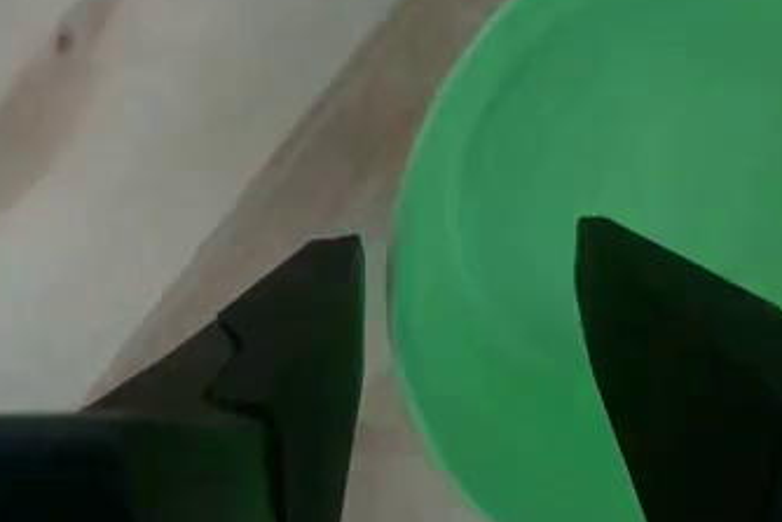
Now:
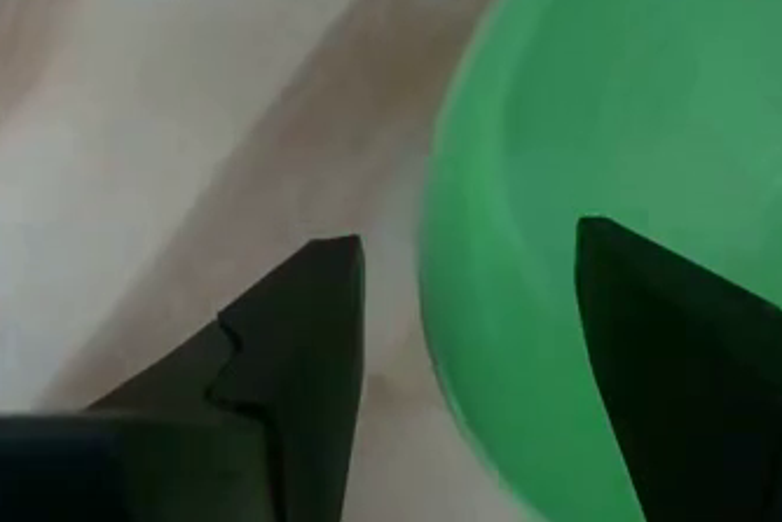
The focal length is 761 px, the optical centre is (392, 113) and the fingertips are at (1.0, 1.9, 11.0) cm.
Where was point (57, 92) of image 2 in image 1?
[72, 166]
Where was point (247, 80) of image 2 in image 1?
[238, 152]
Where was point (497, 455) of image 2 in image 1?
[473, 488]
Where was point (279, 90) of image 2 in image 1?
[268, 159]
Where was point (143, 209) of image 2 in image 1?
[144, 269]
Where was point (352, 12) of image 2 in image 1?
[332, 91]
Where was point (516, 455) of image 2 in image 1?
[491, 487]
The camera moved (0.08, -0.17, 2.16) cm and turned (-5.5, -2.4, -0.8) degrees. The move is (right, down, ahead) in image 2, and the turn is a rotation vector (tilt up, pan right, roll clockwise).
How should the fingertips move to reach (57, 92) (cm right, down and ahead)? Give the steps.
Same point in image 1: (72, 166)
Lens distortion: small
Without the rotation = (72, 166) rotated by (5.5, 2.4, 0.8) degrees = (109, 88)
Shift in x = 109 - 57 = 52 px
Pixels from centre = 109 - 392 = -283 px
Depth = (focal length * move right - pixels from centre * move ahead) / shift = (761 * 0.08 - (-283) * 2.16) / 52 = (60.88 - (-611.28)) / 52 = 672.16 / 52 = 12.9 cm
Right of the camera = (x - centre x) * depth / focal length = (57 - 392) * 12.9 / 761 = -5.7 cm
Down from the camera = (y - centre y) * depth / focal length = (92 - 113) * 12.9 / 761 = -0.4 cm
Offset = (right, down, depth) - fingertips = (-5.7, -0.4, 12.9) - (1.0, 1.9, 11.0) = (-6.7, -2.3, 1.9) cm
Between the fingers? no
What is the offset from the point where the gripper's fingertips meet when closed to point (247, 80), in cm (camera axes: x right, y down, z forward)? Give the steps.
Same point in image 1: (238, 152)
Lens distortion: small
Without the rotation = (238, 152) rotated by (5.5, 2.4, 0.8) degrees = (271, 77)
Shift in x = 271 - 247 = 24 px
Pixels from centre = 271 - 392 = -121 px
Depth = (focal length * move right - pixels from centre * move ahead) / shift = (761 * 0.08 - (-121) * 2.16) / 24 = (60.88 - (-261.36)) / 24 = 322.24 / 24 = 13.4 cm
Right of the camera = (x - centre x) * depth / focal length = (247 - 392) * 13.4 / 761 = -2.6 cm
Down from the camera = (y - centre y) * depth / focal length = (80 - 113) * 13.4 / 761 = -0.6 cm
Offset = (right, down, depth) - fingertips = (-2.6, -0.6, 13.4) - (1.0, 1.9, 11.0) = (-3.6, -2.5, 2.4) cm
Between the fingers? no
